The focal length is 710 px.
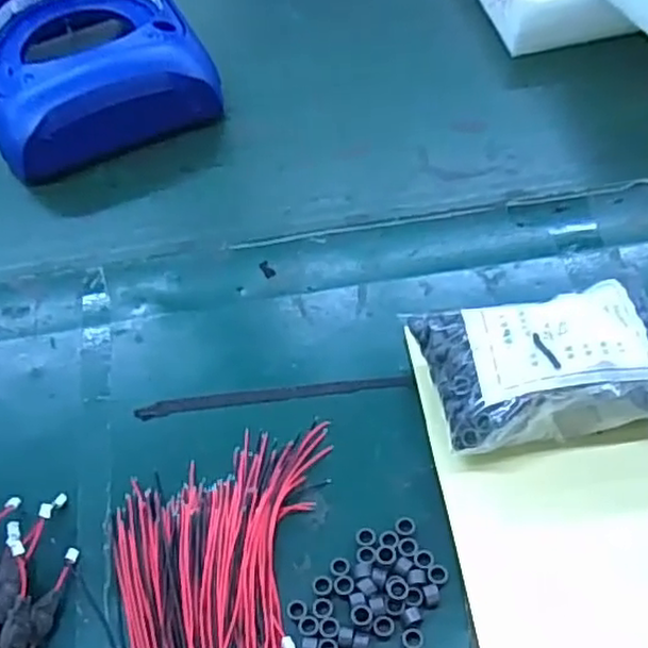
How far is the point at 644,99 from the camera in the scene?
57.8cm

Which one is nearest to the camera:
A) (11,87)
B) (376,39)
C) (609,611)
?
(609,611)

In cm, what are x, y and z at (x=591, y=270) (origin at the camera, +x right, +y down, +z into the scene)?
(16.8, -2.9, 46.8)

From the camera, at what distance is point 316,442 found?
0.394 metres

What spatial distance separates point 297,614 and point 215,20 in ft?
1.648

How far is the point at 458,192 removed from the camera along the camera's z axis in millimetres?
526

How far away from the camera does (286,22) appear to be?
645 millimetres

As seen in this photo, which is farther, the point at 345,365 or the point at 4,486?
the point at 345,365

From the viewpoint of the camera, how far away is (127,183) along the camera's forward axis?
1.801 feet

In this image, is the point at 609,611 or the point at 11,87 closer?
the point at 609,611

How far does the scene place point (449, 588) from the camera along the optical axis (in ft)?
1.098

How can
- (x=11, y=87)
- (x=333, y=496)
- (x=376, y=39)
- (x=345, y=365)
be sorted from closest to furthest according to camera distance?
(x=333, y=496), (x=345, y=365), (x=11, y=87), (x=376, y=39)

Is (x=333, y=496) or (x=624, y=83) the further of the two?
(x=624, y=83)

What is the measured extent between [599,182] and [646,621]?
30.1 centimetres

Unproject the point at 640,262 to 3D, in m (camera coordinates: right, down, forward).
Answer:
(0.198, -0.034, 0.469)

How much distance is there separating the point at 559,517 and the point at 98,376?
27.9 cm

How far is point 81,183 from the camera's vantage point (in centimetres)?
55.0

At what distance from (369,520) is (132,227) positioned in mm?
283

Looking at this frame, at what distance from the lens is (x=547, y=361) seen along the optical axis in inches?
14.01

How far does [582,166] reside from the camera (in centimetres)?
52.6

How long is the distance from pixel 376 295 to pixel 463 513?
160mm

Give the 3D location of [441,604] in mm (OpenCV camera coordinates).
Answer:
(58, 138, 331)

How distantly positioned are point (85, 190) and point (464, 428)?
1.126ft
